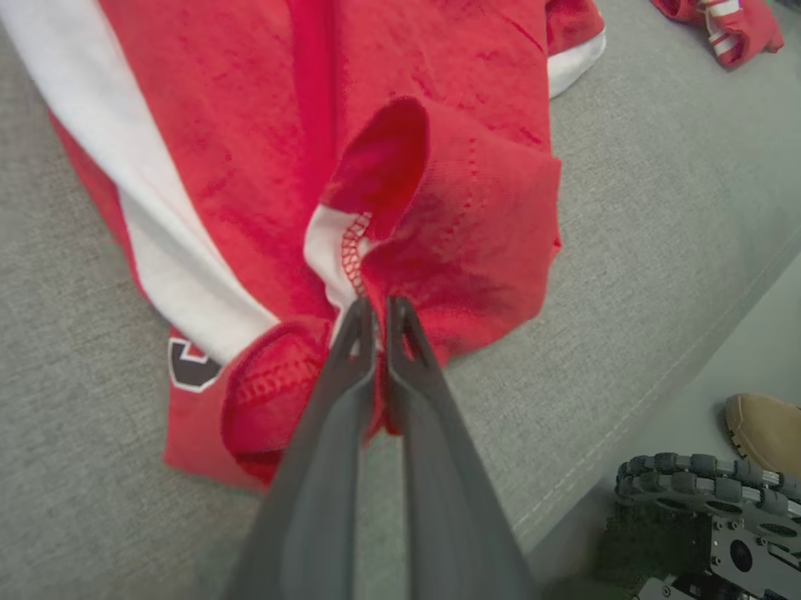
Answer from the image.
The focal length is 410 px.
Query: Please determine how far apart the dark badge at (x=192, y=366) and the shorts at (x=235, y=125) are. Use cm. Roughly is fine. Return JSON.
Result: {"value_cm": 7}
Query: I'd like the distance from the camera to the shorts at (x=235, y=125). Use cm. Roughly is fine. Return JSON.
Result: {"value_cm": 11}
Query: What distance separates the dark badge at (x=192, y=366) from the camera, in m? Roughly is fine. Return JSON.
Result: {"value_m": 0.10}
